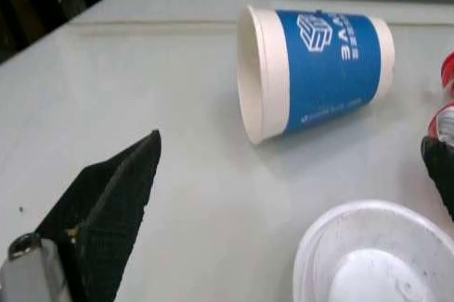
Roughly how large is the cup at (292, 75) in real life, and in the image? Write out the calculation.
Actual size ≈ 13.1 cm
Opposite edges: (238, 75), (392, 75)
Apparent size = 392 - 238 = 154 px
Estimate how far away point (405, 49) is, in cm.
33.1
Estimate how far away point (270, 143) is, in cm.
25.5
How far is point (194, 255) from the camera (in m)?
0.193
